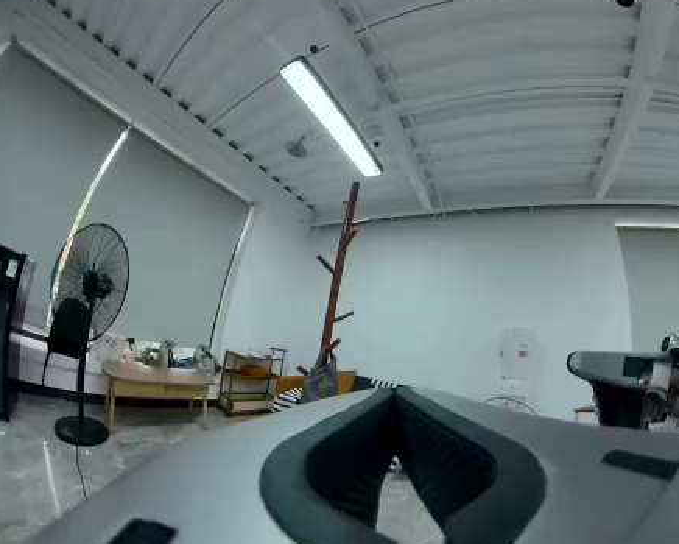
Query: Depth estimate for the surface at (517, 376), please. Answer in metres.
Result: The z-distance from the camera to the surface at (517, 376) is 1.519 m.
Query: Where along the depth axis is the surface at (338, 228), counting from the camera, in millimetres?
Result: Along the camera's viewing axis, the surface at (338, 228) is 3483 mm out.
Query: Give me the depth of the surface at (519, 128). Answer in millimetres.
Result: The surface at (519, 128) sits 1383 mm from the camera.
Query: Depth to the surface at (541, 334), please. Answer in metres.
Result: The z-distance from the camera to the surface at (541, 334) is 1.594 m.
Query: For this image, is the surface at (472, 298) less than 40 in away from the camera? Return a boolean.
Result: False
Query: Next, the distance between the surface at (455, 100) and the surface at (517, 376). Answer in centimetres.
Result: The vector from the surface at (455, 100) to the surface at (517, 376) has a length of 233.0 cm.
